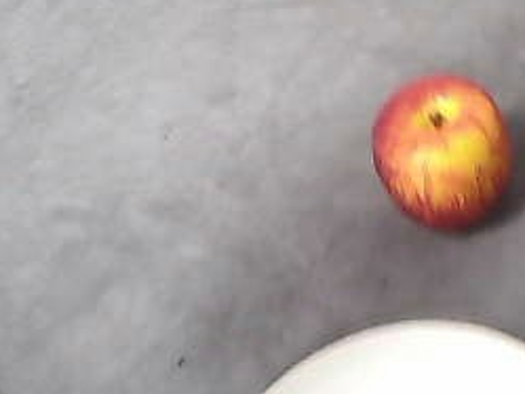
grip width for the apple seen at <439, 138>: 6.8 cm.
